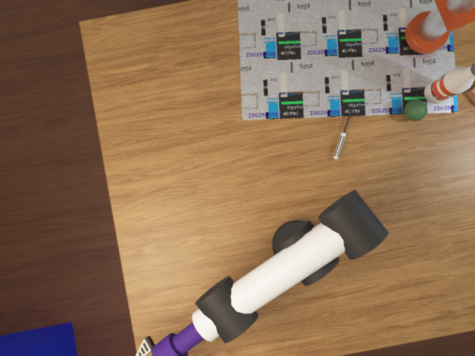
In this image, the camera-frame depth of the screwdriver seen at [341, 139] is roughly 47 inches.
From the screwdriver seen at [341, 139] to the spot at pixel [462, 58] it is 16 inches.
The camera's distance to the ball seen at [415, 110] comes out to 45 inches.
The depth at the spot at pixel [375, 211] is 47 inches.
